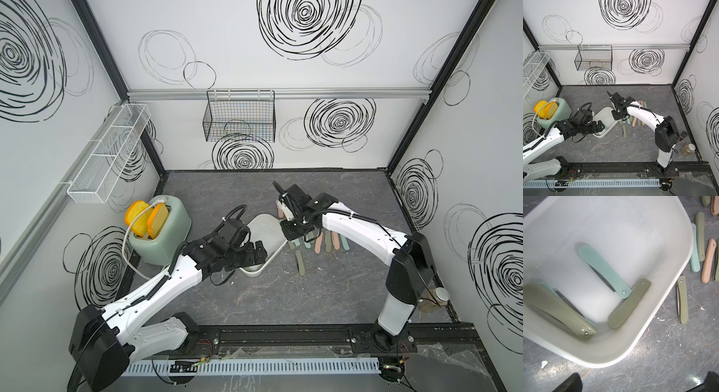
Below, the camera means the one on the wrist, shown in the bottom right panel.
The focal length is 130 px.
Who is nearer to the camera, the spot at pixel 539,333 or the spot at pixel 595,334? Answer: the spot at pixel 539,333
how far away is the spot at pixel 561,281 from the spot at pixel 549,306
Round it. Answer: 4 centimetres
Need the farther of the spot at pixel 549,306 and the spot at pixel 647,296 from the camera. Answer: the spot at pixel 647,296
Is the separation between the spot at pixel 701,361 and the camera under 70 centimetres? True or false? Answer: true
